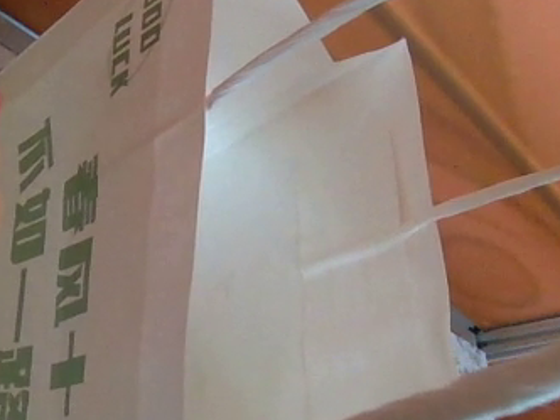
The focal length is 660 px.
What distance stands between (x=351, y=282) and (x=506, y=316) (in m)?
0.800

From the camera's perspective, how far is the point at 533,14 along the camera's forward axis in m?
0.499

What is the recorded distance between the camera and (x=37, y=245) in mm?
163

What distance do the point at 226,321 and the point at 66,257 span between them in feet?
0.251

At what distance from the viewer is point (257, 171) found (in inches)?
8.69

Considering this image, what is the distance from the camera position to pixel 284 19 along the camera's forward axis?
0.600 ft

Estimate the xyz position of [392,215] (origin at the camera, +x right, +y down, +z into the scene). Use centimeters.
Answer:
(3.3, 0.2, 20.9)

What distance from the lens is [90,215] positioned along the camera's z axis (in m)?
0.150

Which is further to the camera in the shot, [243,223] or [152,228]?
[243,223]

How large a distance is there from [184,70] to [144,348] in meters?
0.063

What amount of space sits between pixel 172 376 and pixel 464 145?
55.3cm

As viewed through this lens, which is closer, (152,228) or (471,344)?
(152,228)

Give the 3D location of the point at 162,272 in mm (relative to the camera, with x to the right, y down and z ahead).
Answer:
(-22, 12, 124)

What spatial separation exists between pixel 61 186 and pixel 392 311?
100 mm

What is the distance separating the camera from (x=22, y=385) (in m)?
0.146

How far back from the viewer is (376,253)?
0.206 metres

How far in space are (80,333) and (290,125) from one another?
11.2 centimetres

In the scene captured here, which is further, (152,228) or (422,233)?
(422,233)

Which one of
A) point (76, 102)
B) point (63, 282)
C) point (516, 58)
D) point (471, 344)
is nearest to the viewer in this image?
point (63, 282)

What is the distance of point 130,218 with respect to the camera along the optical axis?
139 mm

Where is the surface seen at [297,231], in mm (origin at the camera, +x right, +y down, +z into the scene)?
(5, 7, 220)

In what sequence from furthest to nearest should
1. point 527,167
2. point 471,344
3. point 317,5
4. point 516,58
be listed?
point 471,344, point 527,167, point 516,58, point 317,5

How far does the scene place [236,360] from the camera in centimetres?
21.2
